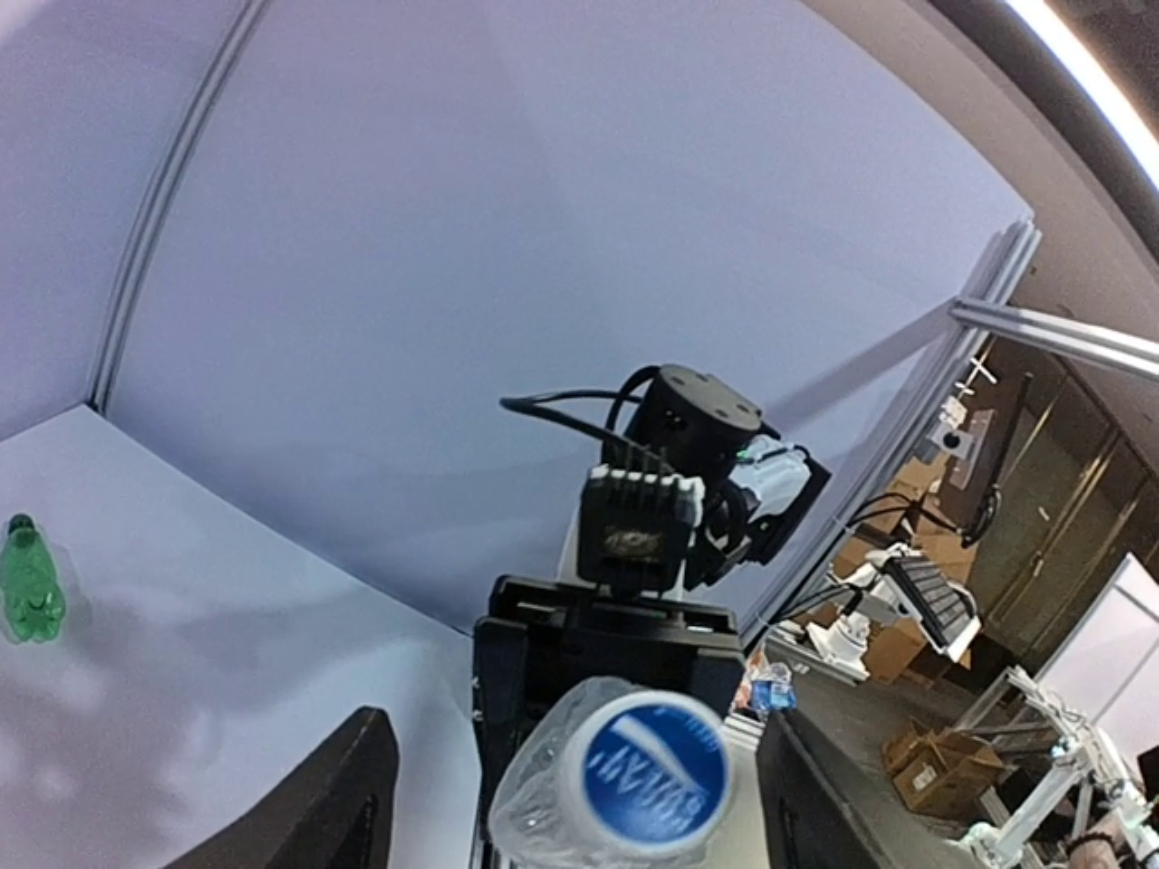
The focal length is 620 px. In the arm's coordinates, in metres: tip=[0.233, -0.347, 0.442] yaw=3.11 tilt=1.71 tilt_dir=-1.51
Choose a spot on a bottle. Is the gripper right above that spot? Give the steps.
Bottle: pixel (618, 783)
Spot straight below the gripper: (577, 745)
Offset right in the image ≈ 0.007 m
Offset up in the image ≈ -0.007 m
Image right, in the arm's axes = (cos(yaw), sin(yaw)) = (cos(3.11), sin(3.11)) = (-1.000, 0.032)
Image up, in the arm's axes = (-sin(yaw), cos(yaw)) = (-0.032, -1.000)
Move = offset right × image right + offset up × image up = 0.007 × (-1.000, 0.032) + (-0.007) × (-0.032, -1.000) = (-0.007, 0.007) m
New position = tip + move = (0.233, -0.347) + (-0.007, 0.007) = (0.226, -0.340) m
Distance to move = √((-0.007)² + 0.007²) = 0.010 m
Lined up (within 0.02 m)? 0.010 < 0.02, so yes
